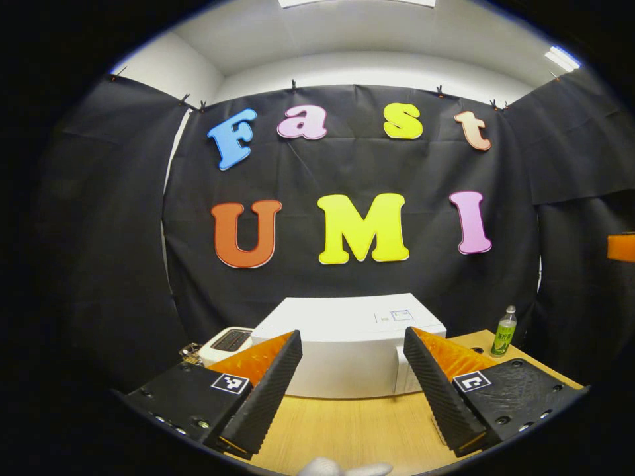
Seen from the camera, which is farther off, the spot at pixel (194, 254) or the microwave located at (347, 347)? The spot at pixel (194, 254)
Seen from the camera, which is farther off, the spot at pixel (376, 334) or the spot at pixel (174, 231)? The spot at pixel (174, 231)
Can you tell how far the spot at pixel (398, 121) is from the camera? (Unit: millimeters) 738 millimeters
